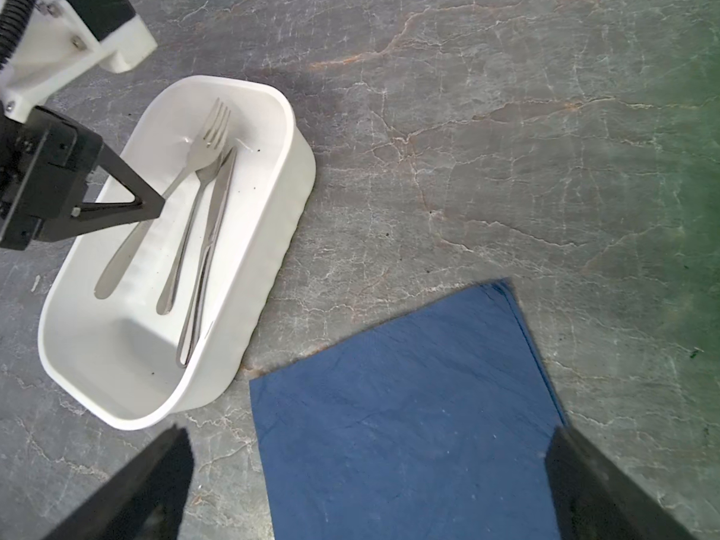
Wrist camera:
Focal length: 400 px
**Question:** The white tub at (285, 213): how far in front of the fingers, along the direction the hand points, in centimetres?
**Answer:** 21.7

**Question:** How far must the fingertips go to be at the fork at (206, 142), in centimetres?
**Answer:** 35.7

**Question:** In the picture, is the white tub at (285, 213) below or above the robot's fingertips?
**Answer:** above

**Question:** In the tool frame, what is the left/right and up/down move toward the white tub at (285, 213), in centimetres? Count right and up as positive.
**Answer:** -6.0, -4.5

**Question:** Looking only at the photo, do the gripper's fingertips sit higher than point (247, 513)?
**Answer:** yes

